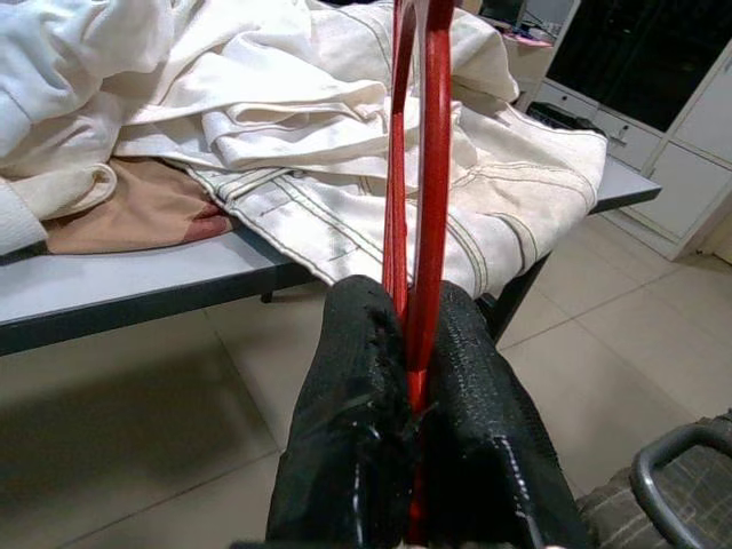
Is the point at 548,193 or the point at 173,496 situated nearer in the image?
the point at 548,193

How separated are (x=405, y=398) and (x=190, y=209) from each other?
0.670 feet

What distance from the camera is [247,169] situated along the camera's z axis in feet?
0.833

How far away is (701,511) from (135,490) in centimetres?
86.7

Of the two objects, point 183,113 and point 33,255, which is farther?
point 183,113

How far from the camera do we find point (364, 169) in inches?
10.72

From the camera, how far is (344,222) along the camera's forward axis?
0.797 feet

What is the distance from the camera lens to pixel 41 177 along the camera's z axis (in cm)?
19.1

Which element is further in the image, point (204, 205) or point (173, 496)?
point (173, 496)

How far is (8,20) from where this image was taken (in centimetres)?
16.9

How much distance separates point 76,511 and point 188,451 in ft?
0.630

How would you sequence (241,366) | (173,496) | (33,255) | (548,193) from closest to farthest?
(33,255) → (548,193) → (173,496) → (241,366)

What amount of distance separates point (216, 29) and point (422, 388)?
294 millimetres

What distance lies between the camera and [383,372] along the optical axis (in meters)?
0.062

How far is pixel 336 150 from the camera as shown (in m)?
0.263

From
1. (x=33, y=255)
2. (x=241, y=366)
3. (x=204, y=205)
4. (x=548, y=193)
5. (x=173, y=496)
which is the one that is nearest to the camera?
(x=33, y=255)

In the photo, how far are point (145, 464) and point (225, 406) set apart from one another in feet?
0.586

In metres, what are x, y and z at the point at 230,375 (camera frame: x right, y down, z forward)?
(-0.307, 0.227, 1.036)

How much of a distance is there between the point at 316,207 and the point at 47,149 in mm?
122

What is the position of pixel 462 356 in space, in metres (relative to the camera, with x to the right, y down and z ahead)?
(0.014, 0.012, 0.067)

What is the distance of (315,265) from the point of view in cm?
21.8

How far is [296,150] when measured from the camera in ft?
0.838

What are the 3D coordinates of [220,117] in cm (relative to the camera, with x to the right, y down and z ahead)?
(-8.2, -8.7, 25.5)
